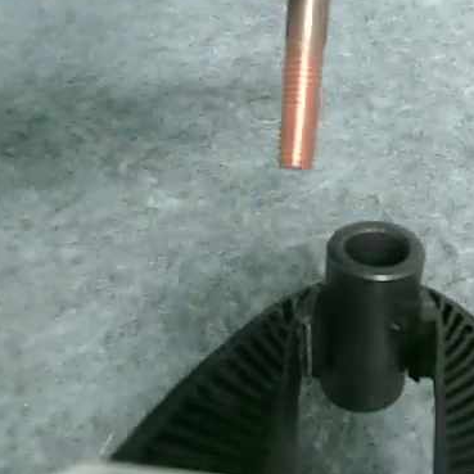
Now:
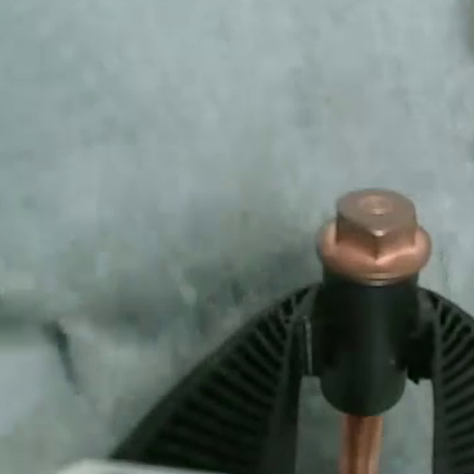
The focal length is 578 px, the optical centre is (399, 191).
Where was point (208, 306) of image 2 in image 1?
hidden
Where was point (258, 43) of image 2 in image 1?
[438, 76]
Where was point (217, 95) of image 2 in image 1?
[391, 108]
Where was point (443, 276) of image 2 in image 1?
out of view
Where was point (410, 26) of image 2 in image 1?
out of view
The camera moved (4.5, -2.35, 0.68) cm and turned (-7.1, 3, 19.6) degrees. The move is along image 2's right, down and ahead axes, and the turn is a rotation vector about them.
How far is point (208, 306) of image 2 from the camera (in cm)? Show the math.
Match in image 1: hidden, so can't triangulate
Depth by eye ≈ 20.1 cm
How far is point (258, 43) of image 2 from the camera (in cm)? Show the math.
Match in image 1: (438, 76)
Lens distortion: small
With the camera's turn undone = (438, 76) rotated by (7.1, -3, -19.6) degrees = (354, -1)
Shift in x = 354 - 258 = 96 px
Pixels from centre = 354 - 399 = -45 px
Depth = (focal length × move right - pixels from centre × move ahead) / shift = (578 × 4.5 - (-45) × 0.68) / 96 = (2601 - (-30.6)) / 96 = 2631.6 / 96 = 27.4 cm
